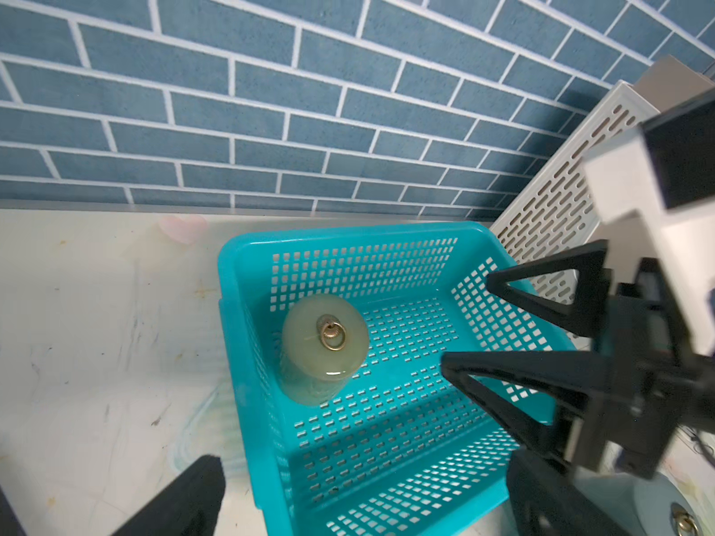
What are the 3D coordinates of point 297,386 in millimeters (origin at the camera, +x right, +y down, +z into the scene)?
(-56, 105, 278)

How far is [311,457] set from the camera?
28.8 cm

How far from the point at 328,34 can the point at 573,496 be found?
1.280 feet

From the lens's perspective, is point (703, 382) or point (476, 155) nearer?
point (703, 382)

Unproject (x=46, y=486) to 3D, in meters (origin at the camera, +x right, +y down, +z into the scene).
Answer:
(-0.239, 0.157, 0.227)

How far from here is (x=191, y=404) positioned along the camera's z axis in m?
0.286

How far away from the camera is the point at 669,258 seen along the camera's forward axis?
0.094m

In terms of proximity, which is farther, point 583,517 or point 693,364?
point 693,364

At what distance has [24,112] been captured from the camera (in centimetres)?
31.1

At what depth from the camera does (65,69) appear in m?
0.295

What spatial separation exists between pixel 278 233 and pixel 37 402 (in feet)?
0.792

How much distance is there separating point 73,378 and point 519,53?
60.1 centimetres

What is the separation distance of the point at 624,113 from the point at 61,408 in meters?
0.683

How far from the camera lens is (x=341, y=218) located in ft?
1.687

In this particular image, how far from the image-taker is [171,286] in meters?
0.347

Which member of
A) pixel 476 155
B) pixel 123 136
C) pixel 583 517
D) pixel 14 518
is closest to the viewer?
pixel 583 517

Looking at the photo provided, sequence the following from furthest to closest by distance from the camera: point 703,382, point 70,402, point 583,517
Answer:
point 70,402, point 703,382, point 583,517

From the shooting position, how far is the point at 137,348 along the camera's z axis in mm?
301

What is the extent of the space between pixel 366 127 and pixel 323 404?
33.9 centimetres

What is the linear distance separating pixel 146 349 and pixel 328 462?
0.211 meters

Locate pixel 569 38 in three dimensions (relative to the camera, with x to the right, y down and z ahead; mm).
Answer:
(278, -281, 402)

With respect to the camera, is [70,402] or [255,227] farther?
[255,227]

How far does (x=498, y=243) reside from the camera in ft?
1.328
